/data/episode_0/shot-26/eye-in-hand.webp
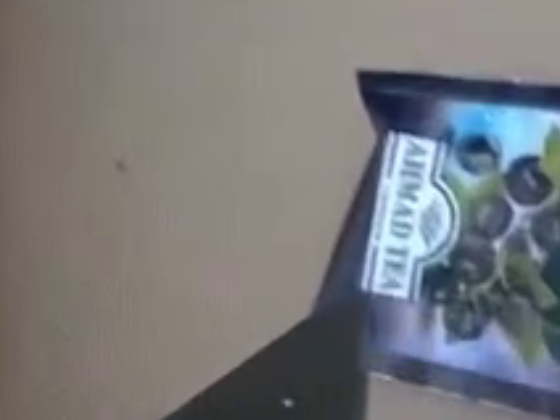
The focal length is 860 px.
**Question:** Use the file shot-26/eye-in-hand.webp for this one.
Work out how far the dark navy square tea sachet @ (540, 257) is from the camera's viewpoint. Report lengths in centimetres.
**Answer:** 16.2

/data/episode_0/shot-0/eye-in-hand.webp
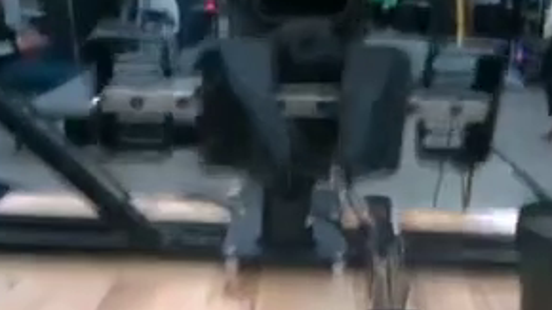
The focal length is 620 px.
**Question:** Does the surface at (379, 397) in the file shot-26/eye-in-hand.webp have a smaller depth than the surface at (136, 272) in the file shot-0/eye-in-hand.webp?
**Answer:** Yep.

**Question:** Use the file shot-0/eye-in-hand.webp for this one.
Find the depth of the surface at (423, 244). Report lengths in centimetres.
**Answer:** 65.4

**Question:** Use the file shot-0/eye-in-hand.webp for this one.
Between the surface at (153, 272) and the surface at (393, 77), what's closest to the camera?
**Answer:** surface at (393, 77)

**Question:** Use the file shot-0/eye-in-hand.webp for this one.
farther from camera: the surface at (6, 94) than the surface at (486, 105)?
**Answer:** Yep.

